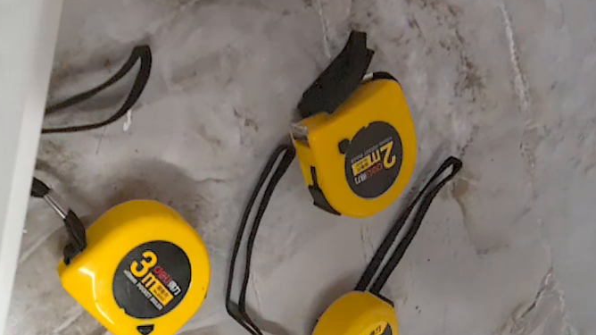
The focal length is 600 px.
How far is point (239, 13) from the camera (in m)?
0.264
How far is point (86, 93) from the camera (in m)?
0.232
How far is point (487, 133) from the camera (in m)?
0.358
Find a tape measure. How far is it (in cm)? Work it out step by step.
Position in the image: (351, 132)
Edges: (330, 63), (379, 212)
Span in pixels = √((379 - 330)² + (212 - 63)²) = 157 px
True span ≈ 7.2 cm
Distance from the camera = focal length × true span / span in pixels = 600 × 7.2 / 157 = 27.5 cm
